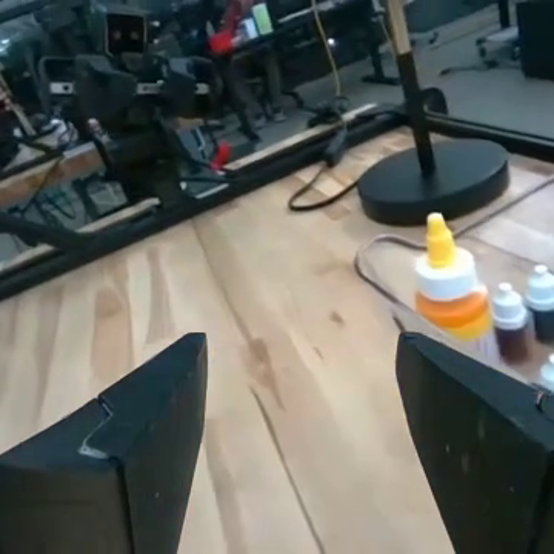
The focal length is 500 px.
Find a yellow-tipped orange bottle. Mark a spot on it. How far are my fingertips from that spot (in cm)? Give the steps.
Where the fingertips would meet: at (314, 358), depth ~ 10.9 cm
Yellow-tipped orange bottle: at (450, 297), depth ~ 23.9 cm
Forward = object depth - fingertip depth = 23.9 - 10.9 = 13.0 cm
Right of the fingertips ~ 7.8 cm
Down from the fingertips ~ -0.7 cm
Straight-line distance = sqrt(forward**2 + right**2 + down**2) = sqrt(13.0**2 + 7.8**2 + (-0.7)**2) = 15.2 cm
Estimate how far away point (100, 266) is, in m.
0.683
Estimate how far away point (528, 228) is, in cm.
41.8
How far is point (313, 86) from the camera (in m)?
5.088
